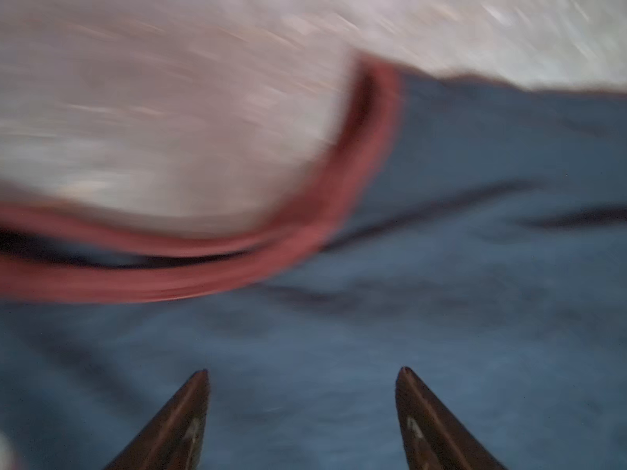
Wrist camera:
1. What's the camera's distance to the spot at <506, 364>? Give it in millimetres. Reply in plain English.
The camera is separated from the spot at <506, 364> by 192 mm.
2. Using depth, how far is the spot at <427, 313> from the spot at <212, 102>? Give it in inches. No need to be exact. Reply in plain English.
From the spot at <427, 313> to the spot at <212, 102> it is 7 in.
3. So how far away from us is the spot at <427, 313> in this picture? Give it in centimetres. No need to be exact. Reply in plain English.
The estimated depth of the spot at <427, 313> from the camera is 18 cm.
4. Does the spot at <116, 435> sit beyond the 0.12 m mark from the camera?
Yes
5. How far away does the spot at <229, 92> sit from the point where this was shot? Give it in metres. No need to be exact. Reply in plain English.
The camera is separated from the spot at <229, 92> by 0.15 m.
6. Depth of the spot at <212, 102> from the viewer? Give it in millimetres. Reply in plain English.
Along the camera's viewing axis, the spot at <212, 102> is 146 mm out.
